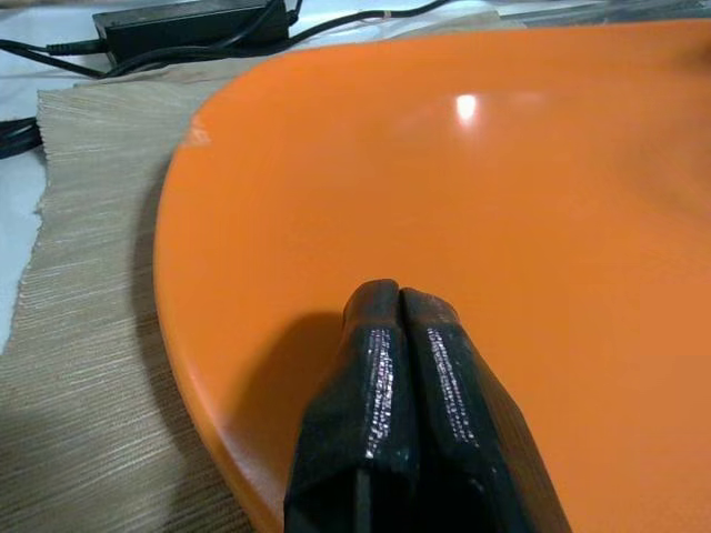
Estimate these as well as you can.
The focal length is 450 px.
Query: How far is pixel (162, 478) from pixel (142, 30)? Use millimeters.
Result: Roughly 330 mm.
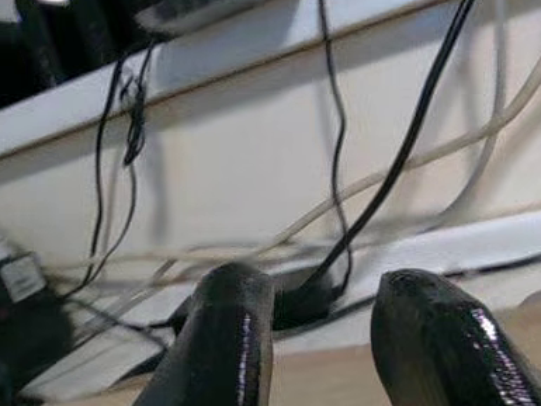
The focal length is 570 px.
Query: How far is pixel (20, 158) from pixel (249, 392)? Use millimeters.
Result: Roughly 591 mm.
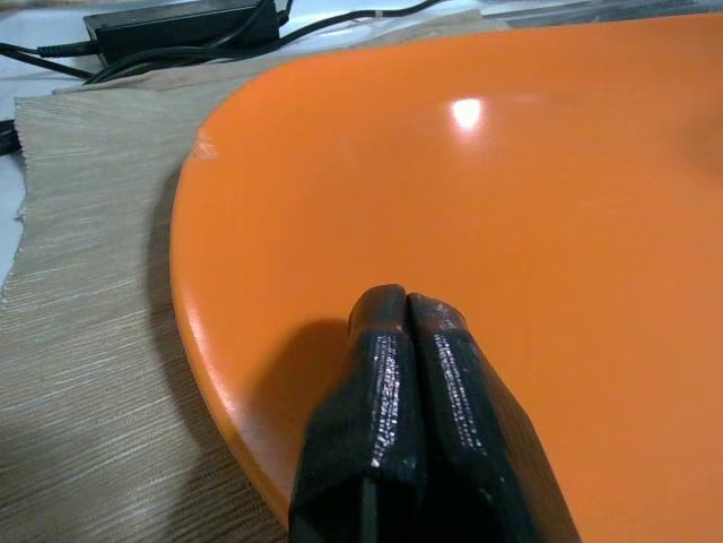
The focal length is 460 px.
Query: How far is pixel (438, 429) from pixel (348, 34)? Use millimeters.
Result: Roughly 407 mm.
